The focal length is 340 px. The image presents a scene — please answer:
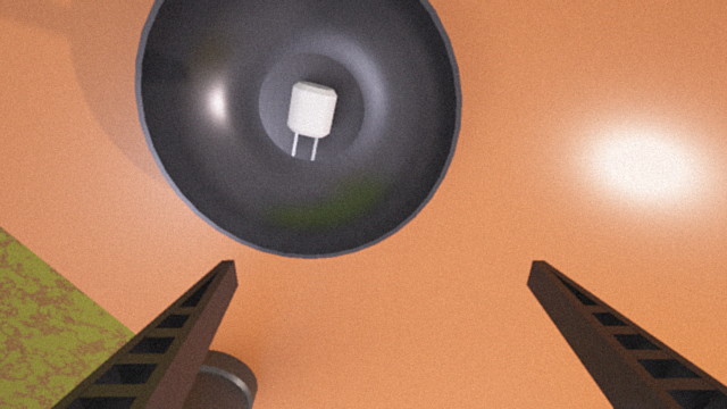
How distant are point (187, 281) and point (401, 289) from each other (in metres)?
0.178

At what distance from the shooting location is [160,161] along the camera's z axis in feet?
0.625

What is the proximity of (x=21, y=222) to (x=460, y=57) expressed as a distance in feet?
1.112

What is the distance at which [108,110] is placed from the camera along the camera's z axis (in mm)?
226

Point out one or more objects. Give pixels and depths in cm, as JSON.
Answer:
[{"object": "bowl", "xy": [241, 108], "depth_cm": 22.3}, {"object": "plug", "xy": [310, 111], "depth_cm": 20.2}]

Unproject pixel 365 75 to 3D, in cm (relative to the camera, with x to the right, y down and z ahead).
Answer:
(0.1, -8.1, 21.7)

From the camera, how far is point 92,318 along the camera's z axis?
1085 mm

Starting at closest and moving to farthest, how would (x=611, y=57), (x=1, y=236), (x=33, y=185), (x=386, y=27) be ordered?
1. (x=386, y=27)
2. (x=611, y=57)
3. (x=33, y=185)
4. (x=1, y=236)

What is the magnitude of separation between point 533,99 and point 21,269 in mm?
1384

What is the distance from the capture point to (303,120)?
0.669ft

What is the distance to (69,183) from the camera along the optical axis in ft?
0.809

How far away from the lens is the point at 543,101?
0.757 ft

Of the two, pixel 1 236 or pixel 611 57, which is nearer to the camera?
pixel 611 57

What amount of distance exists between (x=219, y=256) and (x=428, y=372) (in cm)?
22.4

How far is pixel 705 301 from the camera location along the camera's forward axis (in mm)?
306

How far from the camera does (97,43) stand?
210mm

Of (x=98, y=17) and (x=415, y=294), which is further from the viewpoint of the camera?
(x=415, y=294)

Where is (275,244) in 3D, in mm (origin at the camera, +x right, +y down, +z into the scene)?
(-56, 26, 220)
